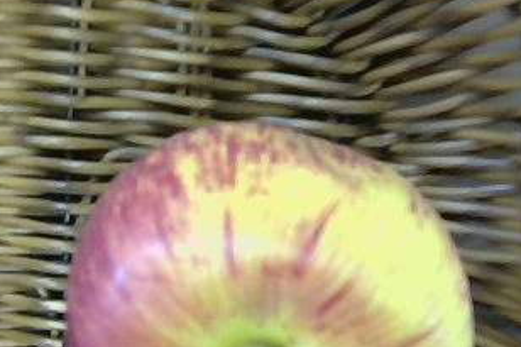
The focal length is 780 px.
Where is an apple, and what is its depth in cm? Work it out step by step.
Pixel: (273, 313)
Opposite edges: (68, 319), (472, 319)
Span in pixels = 472 - 68 = 404 px
Real span: about 5.9 cm
Depth = focal length * real span / span in pixels = 780 * 5.9 / 404 = 11.4 cm
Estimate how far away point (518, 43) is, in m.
0.174
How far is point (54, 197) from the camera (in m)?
0.201
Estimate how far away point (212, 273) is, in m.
0.106
